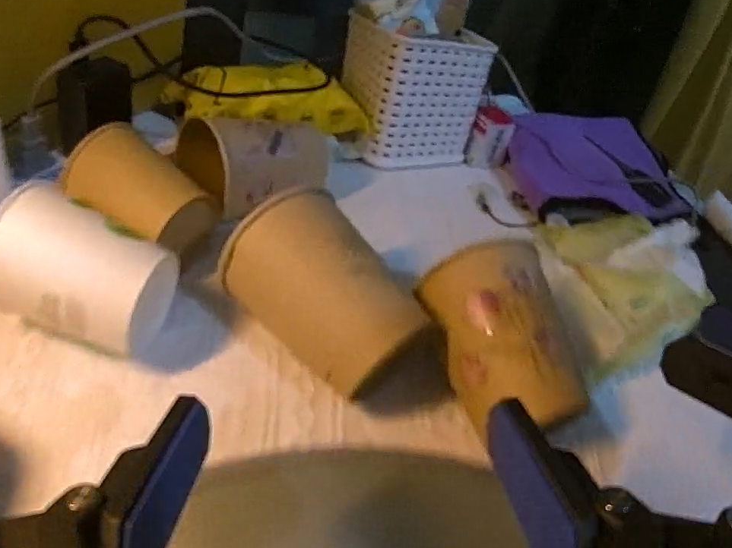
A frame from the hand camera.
[request] What's the tan paper cup seen at (x=299, y=266)'s width (centimetres)? Use a full sentence.
[reply] Side to side, the width of the tan paper cup seen at (x=299, y=266) is about 5.8 centimetres.
[request] Next: overall length of the tan paper cup seen at (x=299, y=266). Give it in centimetres. Use a full sentence.
[reply] In the real world, the longest dimension of the tan paper cup seen at (x=299, y=266) is about 8.6 centimetres.
[request] Distance between the tan paper cup seen at (x=299, y=266) and the white cup seen at (x=53, y=263) please
Give it in centimetres. Reply in plain English.
[reply] Straight-line distance, the tan paper cup seen at (x=299, y=266) to the white cup seen at (x=53, y=263): 10.8 centimetres.
